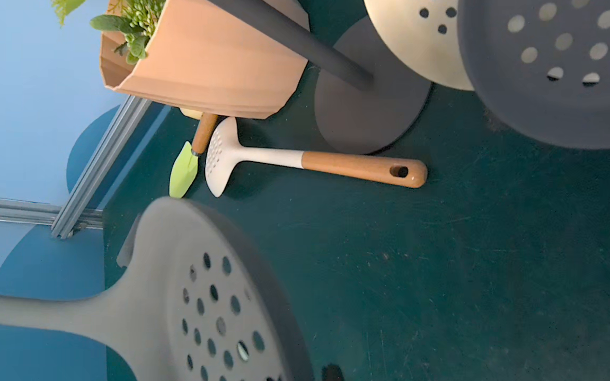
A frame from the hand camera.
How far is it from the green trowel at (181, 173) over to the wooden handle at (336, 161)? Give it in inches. 13.5 inches
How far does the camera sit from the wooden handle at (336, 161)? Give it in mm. 343 millimetres
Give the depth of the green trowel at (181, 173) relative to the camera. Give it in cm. 59.0 centimetres
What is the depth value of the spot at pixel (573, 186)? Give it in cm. 23.9 centimetres
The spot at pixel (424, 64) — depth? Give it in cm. 20.3 centimetres
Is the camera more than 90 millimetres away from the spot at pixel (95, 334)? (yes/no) yes
